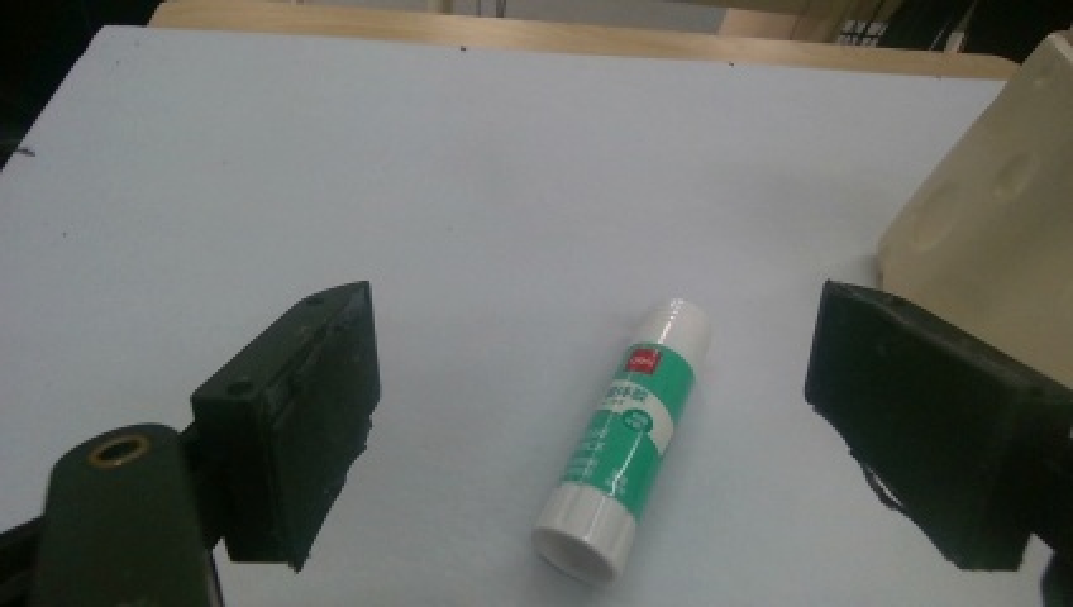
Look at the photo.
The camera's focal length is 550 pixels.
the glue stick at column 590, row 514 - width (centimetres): 2.1
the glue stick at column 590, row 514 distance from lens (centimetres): 13.9
